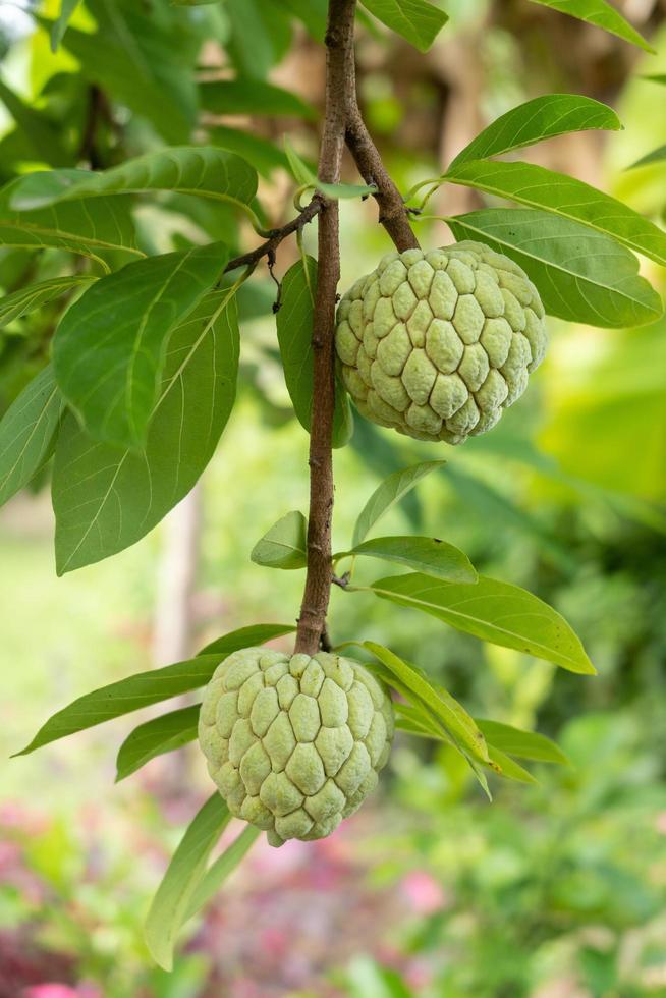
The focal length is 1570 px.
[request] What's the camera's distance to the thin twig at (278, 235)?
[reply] 605 millimetres
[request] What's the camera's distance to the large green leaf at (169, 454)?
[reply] 622 millimetres
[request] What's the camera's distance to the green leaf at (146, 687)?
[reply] 615 millimetres
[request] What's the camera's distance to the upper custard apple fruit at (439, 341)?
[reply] 577 millimetres
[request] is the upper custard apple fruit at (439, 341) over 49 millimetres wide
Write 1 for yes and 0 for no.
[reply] 1
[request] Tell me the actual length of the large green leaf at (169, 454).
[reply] 126 millimetres
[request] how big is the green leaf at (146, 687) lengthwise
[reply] 119 millimetres
